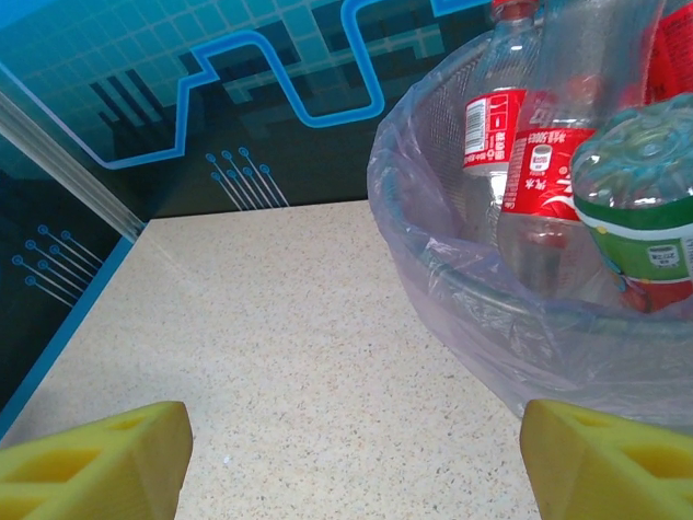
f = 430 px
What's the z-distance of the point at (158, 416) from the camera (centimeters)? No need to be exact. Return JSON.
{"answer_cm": 8}
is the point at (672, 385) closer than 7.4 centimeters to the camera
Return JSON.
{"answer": false}
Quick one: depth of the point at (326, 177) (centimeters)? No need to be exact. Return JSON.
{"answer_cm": 69}
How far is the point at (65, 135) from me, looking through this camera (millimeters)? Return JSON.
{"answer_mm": 793}
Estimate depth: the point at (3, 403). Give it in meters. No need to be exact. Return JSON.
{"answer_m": 0.75}
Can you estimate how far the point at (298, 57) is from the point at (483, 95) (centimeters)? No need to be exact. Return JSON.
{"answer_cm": 33}
